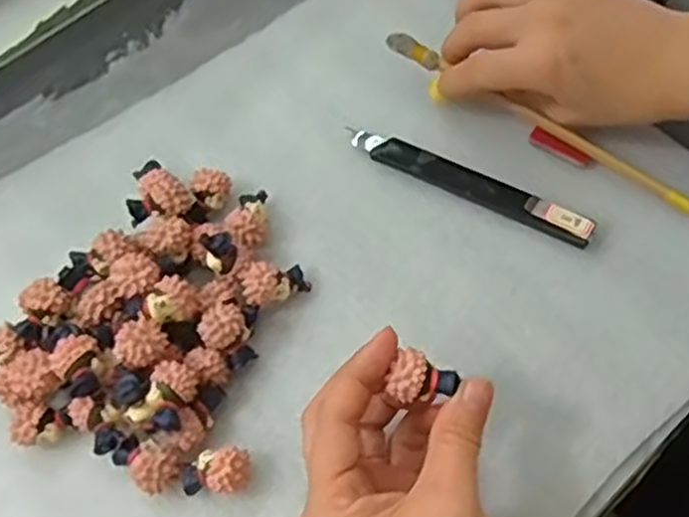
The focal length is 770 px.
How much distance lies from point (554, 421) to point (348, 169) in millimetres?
169

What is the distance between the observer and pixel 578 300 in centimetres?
35.4

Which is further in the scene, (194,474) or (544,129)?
(544,129)

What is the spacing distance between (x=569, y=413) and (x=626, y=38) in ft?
0.558

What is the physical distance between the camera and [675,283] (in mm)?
351

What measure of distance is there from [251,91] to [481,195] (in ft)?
0.498

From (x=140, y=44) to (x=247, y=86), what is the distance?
0.087 meters

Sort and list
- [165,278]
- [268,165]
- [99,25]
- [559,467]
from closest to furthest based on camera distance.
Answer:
[559,467]
[165,278]
[268,165]
[99,25]

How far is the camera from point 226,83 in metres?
0.450

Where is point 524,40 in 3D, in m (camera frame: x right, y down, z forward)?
(0.084, -0.102, 0.349)

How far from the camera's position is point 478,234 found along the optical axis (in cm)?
37.9

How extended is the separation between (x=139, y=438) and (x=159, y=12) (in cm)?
27.7

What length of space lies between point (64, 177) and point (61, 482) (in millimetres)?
169

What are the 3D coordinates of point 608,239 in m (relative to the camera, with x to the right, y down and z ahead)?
(0.130, -0.010, 0.367)

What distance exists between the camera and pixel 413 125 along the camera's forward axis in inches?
16.08

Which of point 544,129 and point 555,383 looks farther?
point 544,129

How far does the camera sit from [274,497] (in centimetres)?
33.9

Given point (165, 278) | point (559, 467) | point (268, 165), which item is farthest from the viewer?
point (268, 165)

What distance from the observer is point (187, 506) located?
0.341 metres

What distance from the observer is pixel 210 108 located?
443 mm

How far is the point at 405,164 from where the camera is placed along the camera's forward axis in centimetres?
39.5

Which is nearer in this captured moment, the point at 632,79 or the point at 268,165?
the point at 632,79

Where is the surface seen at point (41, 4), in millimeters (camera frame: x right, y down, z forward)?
(-193, -163, 511)
